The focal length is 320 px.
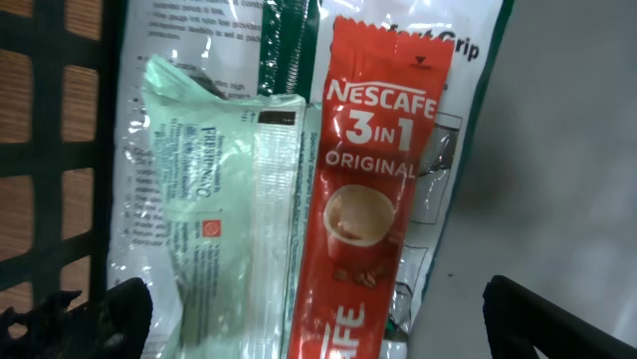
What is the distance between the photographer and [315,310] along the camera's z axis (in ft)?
0.293

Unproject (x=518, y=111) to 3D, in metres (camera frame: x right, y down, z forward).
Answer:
(0.075, -0.026, 0.121)

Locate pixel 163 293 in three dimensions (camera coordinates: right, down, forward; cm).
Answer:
(-6.1, 4.4, 12.5)

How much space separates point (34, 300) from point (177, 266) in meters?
0.059

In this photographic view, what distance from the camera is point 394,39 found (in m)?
0.085

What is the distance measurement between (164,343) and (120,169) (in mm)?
69

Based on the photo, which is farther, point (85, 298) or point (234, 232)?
point (85, 298)

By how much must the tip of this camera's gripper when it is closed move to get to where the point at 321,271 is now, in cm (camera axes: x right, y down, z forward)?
(0.2, -0.9, -0.7)

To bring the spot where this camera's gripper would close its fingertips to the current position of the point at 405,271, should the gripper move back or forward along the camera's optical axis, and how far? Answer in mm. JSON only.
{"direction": "forward", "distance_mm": 22}

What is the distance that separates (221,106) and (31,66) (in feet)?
0.192

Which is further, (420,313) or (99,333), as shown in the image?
(420,313)

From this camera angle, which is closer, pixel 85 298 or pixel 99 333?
pixel 99 333

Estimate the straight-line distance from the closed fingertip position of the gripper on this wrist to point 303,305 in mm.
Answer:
6

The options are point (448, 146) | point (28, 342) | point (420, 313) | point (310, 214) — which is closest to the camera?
point (28, 342)

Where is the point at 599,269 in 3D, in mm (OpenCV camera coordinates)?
(113, 36, 129)

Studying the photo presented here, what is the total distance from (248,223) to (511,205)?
0.102 meters

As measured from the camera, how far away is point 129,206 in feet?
0.402

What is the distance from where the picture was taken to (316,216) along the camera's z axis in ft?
0.286

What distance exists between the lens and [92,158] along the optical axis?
0.116 meters

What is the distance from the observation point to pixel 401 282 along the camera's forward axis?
118 mm

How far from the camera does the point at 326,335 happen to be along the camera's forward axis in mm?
89

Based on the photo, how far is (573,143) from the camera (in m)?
0.121

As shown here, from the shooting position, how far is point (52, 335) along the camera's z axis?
2.51 inches

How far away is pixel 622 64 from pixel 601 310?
9.7 cm

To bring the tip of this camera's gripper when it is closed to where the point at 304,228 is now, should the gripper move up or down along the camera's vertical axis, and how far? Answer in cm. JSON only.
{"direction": "up", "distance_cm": 2.0}

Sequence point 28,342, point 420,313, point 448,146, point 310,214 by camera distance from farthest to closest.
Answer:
point 420,313 > point 448,146 > point 310,214 > point 28,342

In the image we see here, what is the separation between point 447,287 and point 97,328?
4.76 inches
